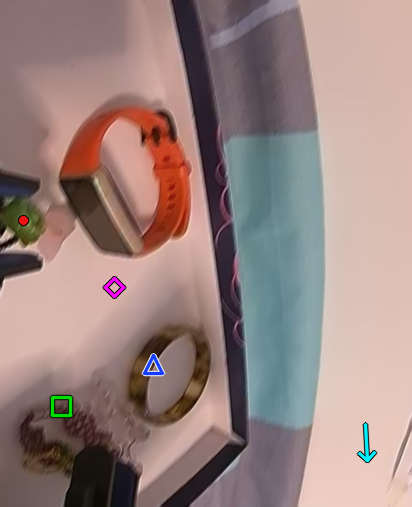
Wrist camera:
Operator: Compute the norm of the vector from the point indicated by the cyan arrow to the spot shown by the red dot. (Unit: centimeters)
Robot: 36.9 cm.
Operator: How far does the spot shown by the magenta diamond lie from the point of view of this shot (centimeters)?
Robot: 19.0 cm.
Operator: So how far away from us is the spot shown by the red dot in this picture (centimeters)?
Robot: 11.5 cm.
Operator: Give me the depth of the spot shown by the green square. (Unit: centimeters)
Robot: 16.6 cm.
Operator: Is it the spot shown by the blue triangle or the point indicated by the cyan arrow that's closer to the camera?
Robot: The spot shown by the blue triangle.
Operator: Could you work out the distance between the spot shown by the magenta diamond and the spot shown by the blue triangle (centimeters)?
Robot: 4.8 cm.
